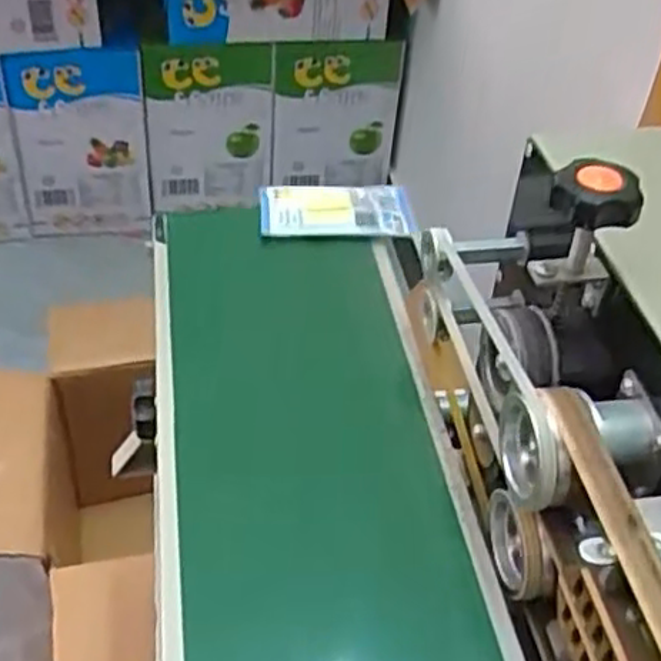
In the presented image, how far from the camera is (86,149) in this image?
1.59 meters

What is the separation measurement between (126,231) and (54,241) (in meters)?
0.14

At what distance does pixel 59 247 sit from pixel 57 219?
0.211ft

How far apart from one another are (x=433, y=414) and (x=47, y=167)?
1.30 metres

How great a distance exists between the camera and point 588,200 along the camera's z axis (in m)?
0.36

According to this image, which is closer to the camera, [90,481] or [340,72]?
[90,481]

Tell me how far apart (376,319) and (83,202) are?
4.008 ft

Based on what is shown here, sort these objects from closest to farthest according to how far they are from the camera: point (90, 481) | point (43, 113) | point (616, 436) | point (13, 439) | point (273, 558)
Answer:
point (616, 436) → point (273, 558) → point (13, 439) → point (90, 481) → point (43, 113)

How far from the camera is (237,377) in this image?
598 mm

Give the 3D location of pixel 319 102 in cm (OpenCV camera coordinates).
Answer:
(-2.2, -42.6, 165.4)

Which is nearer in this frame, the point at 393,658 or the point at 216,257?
the point at 216,257

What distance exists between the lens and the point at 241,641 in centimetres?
69.1

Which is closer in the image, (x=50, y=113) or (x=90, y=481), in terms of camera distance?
(x=90, y=481)

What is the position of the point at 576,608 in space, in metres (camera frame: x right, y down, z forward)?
(0.097, 0.110, 0.356)

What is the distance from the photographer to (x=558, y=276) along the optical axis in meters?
0.40

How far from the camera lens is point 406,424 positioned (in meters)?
0.60

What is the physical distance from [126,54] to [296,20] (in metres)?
0.32

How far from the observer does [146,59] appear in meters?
1.53

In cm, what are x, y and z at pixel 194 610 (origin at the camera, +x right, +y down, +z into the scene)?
(-10.6, 21.8, 68.8)

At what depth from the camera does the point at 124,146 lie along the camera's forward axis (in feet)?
5.26

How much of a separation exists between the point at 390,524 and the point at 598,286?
292 millimetres

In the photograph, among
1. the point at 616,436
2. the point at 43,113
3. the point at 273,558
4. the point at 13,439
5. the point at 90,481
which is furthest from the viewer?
the point at 43,113

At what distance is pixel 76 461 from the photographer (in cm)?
115.0
